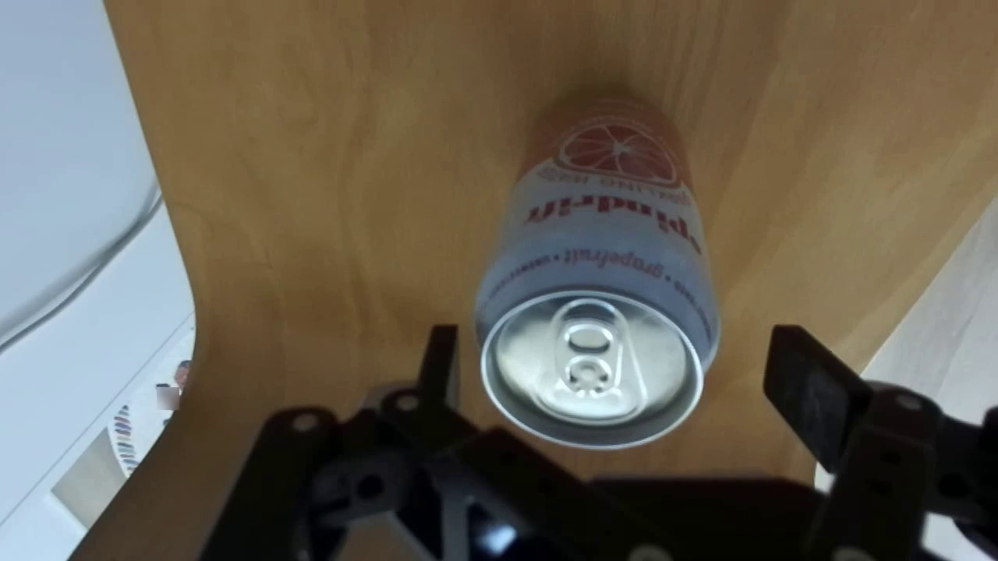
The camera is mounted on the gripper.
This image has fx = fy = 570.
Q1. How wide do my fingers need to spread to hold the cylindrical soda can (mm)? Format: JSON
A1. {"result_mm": 64}

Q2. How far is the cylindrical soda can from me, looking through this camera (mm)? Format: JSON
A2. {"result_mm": 143}

